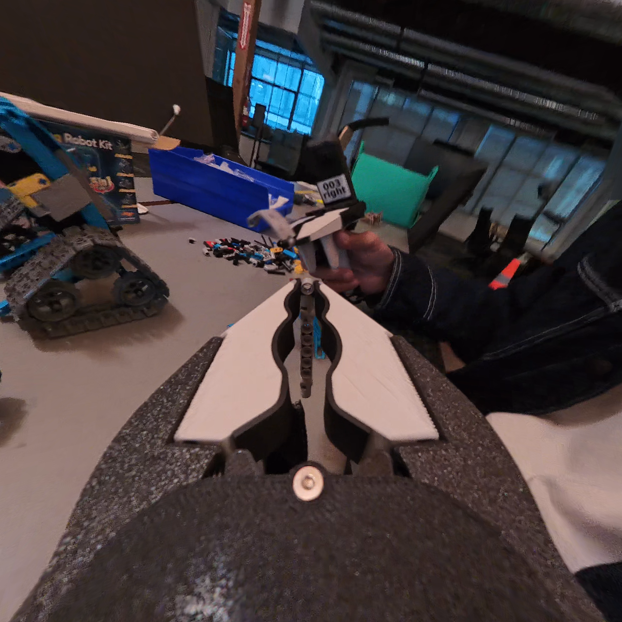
> Depth to the grey workbench at (96,388), please.
20.1 cm.
> Depth to the dark holed beam at (306,349), please.
14.5 cm.
> Depth to the point at (146,177), please.
70.3 cm.
> Depth to the point at (442,394), please.
7.4 cm.
> Depth to the point at (307,402), please.
24.8 cm.
> Depth to the point at (602,58), please.
325.8 cm.
> How far would I have to move to get from the dark holed beam at (306,349) to the grey workbench at (96,388) in a straight line?
17.1 cm.
